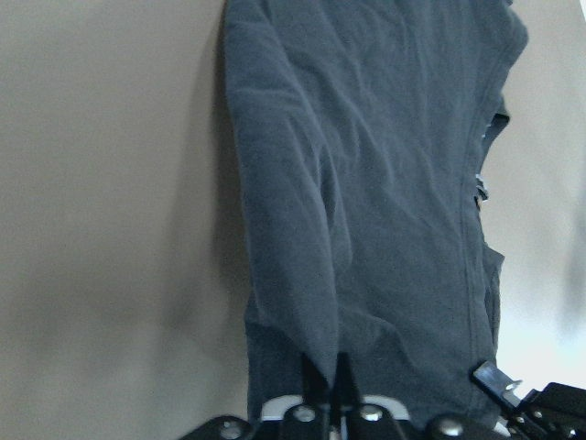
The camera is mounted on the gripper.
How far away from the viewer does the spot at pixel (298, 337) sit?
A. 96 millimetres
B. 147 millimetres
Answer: B
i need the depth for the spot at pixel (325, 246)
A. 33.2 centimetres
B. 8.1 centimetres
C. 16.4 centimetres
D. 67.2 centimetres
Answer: C
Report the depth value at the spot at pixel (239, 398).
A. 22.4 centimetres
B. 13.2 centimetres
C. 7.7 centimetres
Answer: A
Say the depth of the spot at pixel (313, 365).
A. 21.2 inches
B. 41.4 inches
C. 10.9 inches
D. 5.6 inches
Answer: D
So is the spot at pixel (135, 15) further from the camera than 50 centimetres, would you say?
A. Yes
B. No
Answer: B
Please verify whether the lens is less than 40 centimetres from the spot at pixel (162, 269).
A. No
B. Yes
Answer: B
